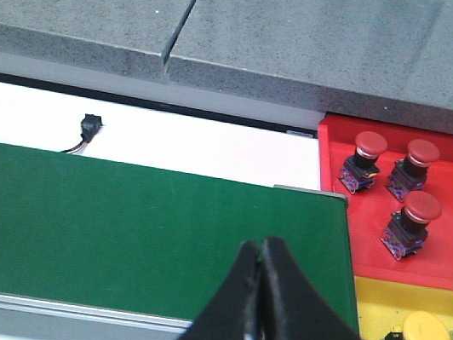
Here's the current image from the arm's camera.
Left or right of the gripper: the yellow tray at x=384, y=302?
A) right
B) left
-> A)
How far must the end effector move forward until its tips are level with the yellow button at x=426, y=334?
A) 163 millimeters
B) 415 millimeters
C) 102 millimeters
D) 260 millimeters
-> A)
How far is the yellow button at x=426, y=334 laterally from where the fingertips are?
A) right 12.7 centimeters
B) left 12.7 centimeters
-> A)
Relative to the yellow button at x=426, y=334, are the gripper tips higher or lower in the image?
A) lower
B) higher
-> B)
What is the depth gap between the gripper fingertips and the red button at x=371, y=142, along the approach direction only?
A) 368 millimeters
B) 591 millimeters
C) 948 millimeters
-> A)
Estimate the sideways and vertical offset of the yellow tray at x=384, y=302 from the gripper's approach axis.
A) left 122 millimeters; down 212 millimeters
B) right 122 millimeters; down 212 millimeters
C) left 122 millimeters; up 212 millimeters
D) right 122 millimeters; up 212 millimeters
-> B)
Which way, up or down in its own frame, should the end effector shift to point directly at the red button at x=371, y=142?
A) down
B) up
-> A)
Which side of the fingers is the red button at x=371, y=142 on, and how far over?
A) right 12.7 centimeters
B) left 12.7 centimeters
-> A)
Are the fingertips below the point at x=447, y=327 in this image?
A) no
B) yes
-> A)
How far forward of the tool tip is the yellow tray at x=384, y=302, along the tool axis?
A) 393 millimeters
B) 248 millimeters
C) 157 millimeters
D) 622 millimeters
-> B)
